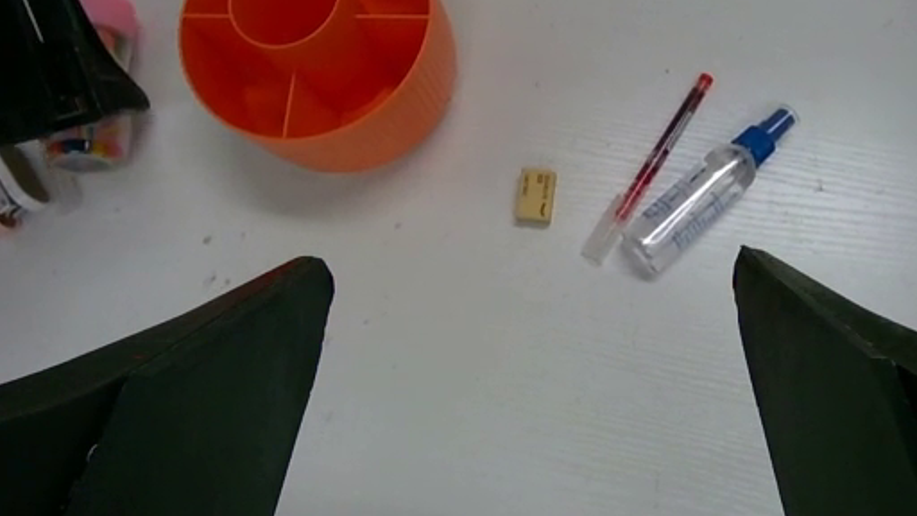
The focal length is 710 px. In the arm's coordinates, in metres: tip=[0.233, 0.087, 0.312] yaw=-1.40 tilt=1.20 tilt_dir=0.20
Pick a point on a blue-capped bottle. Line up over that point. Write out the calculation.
Blue-capped bottle: pixel (685, 212)
Going straight down, the gripper lands at: (587, 362)
Offset right in the picture ~ 0.061 m
Offset up in the picture ~ 0.084 m
Picture right, in the arm's axes = (cos(yaw), sin(yaw)) = (cos(-1.40), sin(-1.40)) = (0.170, -0.985)
Picture up, in the arm's axes = (-sin(yaw), cos(yaw)) = (0.985, 0.170)
Move = offset right * picture right + offset up * picture up = 0.061 * (0.170, -0.985) + 0.084 * (0.985, 0.170) = (0.093, -0.046) m
Target = tip + move = (0.233, 0.087) + (0.093, -0.046) = (0.326, 0.041) m
Length of the move = sqrt(0.093**2 + (-0.046)**2) = 0.104 m
Lined up before the move (within 0.02 m)? 0.104 >= 0.02, so no
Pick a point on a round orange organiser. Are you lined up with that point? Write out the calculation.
Round orange organiser: pixel (319, 47)
Going straight down, the gripper lands at: (587, 362)
Offset right in the picture ~ -0.133 m
Offset up in the picture ~ 0.155 m
Picture right, in the arm's axes = (cos(yaw), sin(yaw)) = (cos(-1.40), sin(-1.40)) = (0.170, -0.985)
Picture up, in the arm's axes = (-sin(yaw), cos(yaw)) = (0.985, 0.170)
Move = offset right * picture right + offset up * picture up = -0.133 * (0.170, -0.985) + 0.155 * (0.985, 0.170) = (0.130, 0.157) m
Target = tip + move = (0.233, 0.087) + (0.130, 0.157) = (0.363, 0.244) m
Length of the move = sqrt(0.130**2 + 0.157**2) = 0.204 m
Lined up (within 0.02 m)? 0.204 >= 0.02, so no
